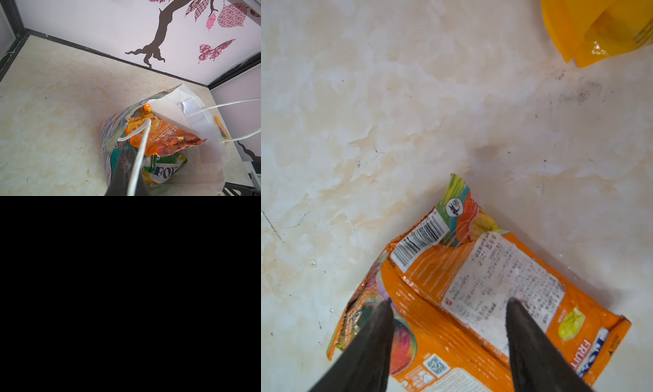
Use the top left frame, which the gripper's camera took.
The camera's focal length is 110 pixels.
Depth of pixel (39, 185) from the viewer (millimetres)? 269
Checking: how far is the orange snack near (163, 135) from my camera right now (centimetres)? 22.1
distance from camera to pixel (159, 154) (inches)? 6.7
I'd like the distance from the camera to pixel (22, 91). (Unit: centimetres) 33.1
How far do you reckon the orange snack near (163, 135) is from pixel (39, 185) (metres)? 0.321
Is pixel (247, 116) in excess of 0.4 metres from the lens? Yes
